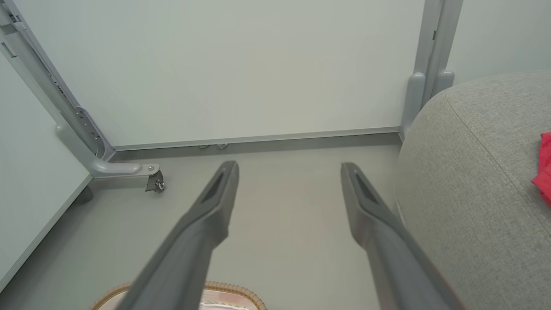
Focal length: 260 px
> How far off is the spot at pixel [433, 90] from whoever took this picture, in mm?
about 646 millimetres
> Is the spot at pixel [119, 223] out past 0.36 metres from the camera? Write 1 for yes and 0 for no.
1
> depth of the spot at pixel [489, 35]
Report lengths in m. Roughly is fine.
about 0.55 metres
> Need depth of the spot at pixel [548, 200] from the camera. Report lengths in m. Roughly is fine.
about 0.20 metres
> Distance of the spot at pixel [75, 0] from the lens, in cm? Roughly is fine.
about 61 centimetres
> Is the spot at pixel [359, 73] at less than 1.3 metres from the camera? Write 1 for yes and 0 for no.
1
